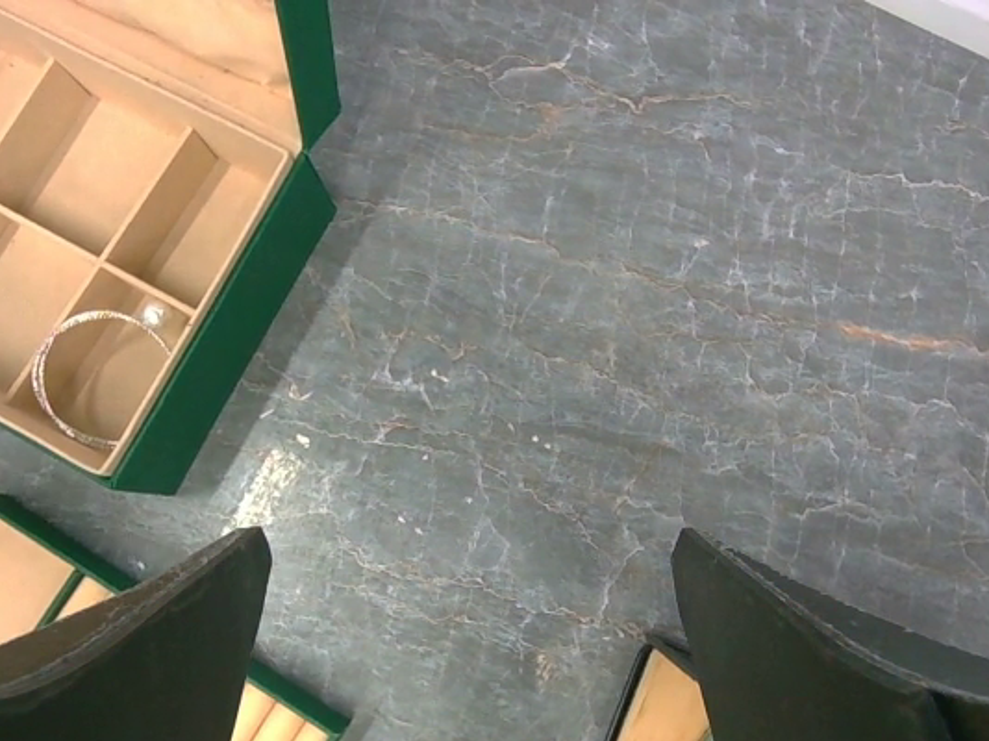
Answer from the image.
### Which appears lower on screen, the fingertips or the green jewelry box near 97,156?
The fingertips.

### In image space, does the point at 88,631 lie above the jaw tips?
No.

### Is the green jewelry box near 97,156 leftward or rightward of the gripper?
Left.

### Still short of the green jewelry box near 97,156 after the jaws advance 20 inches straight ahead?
No.

